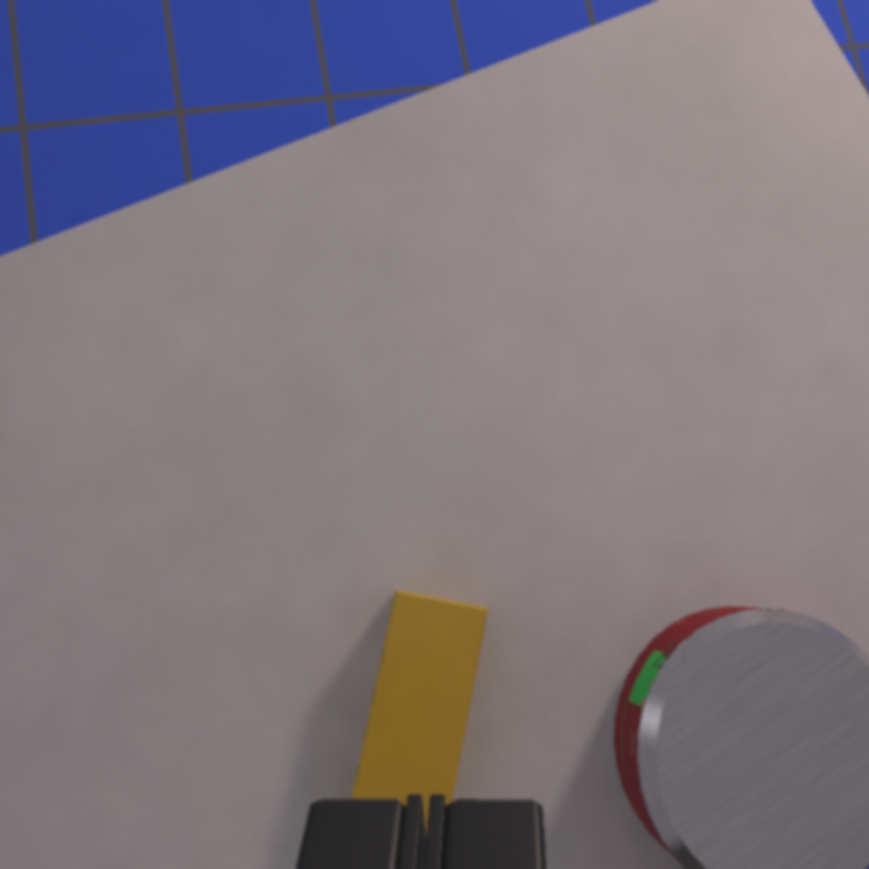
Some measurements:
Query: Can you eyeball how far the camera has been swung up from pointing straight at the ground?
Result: 11 deg.
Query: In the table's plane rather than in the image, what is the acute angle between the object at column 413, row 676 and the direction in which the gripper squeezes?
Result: 79 deg.
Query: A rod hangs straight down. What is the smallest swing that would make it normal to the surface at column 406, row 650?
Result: 0 deg.
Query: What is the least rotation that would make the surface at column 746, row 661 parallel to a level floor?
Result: 0 deg.
